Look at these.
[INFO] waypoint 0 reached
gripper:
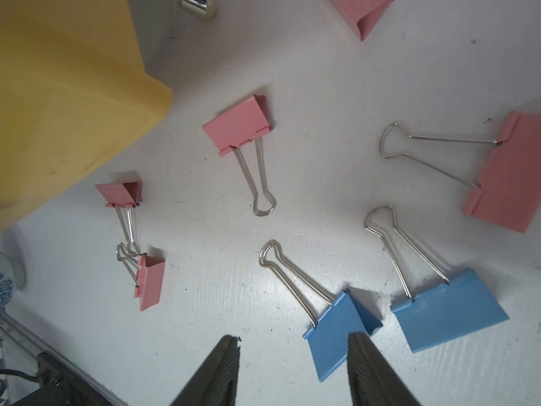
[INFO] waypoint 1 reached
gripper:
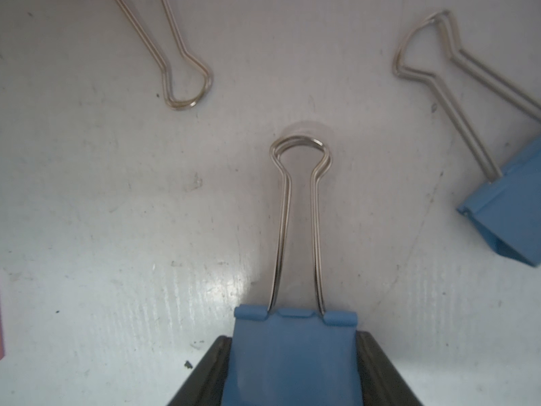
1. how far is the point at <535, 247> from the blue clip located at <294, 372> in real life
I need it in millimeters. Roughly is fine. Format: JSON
{"result_mm": 87}
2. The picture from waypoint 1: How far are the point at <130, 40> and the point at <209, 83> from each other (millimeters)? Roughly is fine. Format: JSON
{"result_mm": 34}
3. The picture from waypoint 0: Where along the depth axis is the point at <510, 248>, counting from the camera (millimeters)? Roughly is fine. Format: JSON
{"result_mm": 115}
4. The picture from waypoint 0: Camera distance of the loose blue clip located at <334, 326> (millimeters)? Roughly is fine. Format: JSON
{"result_mm": 152}
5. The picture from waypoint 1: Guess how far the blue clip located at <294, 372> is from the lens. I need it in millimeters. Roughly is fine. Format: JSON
{"result_mm": 75}
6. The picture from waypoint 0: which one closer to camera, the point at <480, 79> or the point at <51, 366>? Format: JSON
{"result": "point at <480, 79>"}
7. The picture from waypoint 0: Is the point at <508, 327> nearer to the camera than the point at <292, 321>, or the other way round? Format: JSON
{"result": "point at <508, 327>"}
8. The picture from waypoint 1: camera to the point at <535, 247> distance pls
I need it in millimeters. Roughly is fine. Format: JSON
{"result_mm": 70}
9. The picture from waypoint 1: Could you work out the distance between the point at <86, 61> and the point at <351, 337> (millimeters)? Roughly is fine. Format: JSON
{"result_mm": 142}
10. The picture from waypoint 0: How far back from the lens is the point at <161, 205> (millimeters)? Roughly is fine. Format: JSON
{"result_mm": 228}
